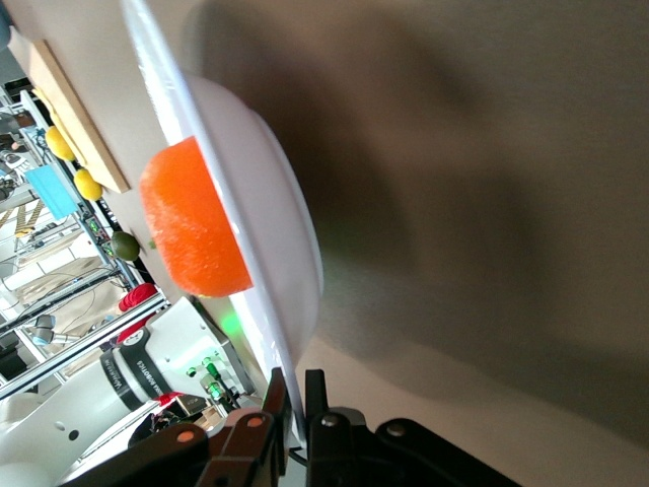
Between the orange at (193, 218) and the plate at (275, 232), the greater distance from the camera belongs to the orange.
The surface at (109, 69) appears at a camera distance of 381 mm.
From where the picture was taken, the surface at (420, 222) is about 149 mm away.
